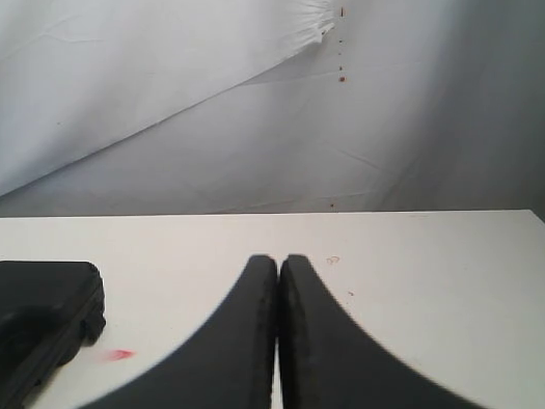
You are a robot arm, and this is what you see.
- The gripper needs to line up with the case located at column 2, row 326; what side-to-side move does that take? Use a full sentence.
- Taken left-right from the claw, the case located at column 2, row 326 is located 212 mm to the left.
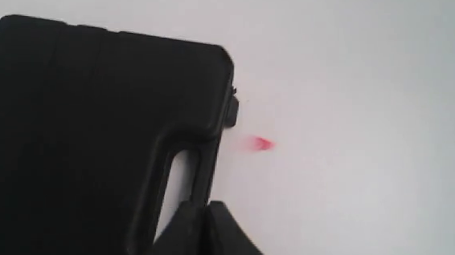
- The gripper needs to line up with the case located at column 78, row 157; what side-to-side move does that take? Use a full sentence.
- Taken left-right from the claw, the case located at column 78, row 157 is located 91 mm to the left.
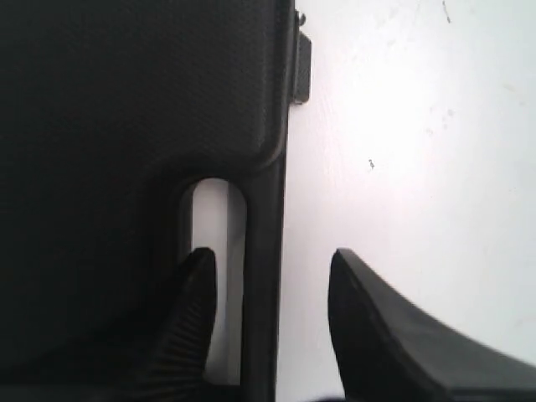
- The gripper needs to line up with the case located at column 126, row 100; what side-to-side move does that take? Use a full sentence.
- Taken left-right from the claw, the case located at column 126, row 100 is located 46 mm to the left.
